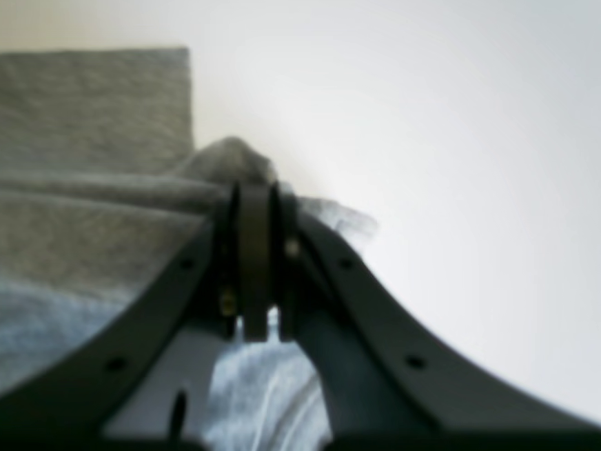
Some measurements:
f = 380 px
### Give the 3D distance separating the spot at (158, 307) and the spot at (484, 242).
Approx. 221 millimeters

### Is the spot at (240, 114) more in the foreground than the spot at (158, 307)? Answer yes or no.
No

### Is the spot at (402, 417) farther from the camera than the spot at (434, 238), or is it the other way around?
The spot at (434, 238)

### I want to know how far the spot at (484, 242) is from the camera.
Approx. 241 millimeters

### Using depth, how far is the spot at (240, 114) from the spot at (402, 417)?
Approx. 189 millimeters

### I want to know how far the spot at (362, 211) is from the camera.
Approx. 224 millimeters

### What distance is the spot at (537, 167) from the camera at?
Approx. 256 millimeters

